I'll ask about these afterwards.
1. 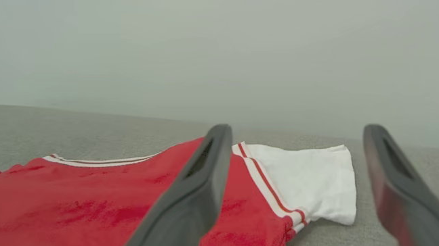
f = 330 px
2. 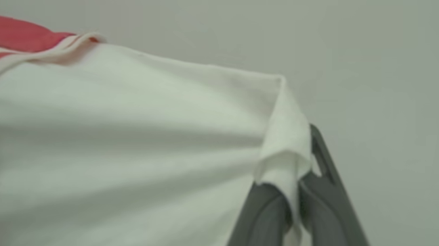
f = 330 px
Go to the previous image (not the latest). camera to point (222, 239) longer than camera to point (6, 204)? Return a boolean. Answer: False
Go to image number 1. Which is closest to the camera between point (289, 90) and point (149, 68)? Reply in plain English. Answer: Point (289, 90) is nearer the lens.
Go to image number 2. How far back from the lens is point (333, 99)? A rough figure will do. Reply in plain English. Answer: Depth: 29 cm.
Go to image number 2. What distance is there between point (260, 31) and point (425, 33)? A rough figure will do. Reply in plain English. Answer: Around 17 cm.
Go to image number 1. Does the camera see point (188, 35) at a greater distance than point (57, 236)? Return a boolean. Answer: True
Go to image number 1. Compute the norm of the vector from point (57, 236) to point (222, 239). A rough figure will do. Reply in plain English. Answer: roughly 13 cm
